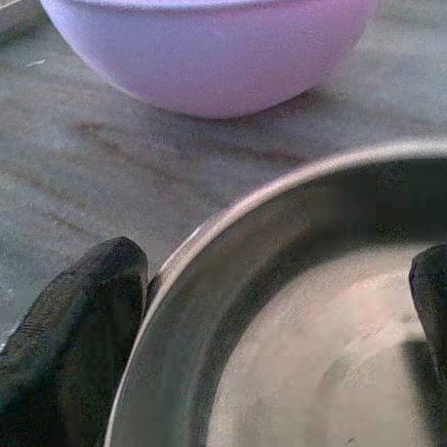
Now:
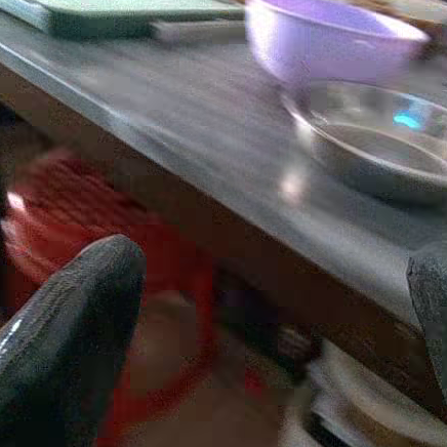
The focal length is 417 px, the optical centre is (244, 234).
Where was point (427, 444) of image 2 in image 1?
out of view
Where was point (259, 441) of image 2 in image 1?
hidden
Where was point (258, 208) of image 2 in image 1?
out of view
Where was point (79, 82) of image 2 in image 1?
out of view
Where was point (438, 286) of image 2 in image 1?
on the gripper
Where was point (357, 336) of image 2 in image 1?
out of view
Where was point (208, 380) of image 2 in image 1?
hidden
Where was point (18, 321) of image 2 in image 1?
on the gripper
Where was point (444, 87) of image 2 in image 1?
out of view
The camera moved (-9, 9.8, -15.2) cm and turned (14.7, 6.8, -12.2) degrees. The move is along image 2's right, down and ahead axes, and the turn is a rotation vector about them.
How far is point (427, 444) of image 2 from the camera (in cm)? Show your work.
In image 1: out of view, so can't triangulate
Depth ≈ 58.3 cm
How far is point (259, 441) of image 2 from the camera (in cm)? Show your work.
In image 1: hidden, so can't triangulate
Depth ≈ 84.6 cm
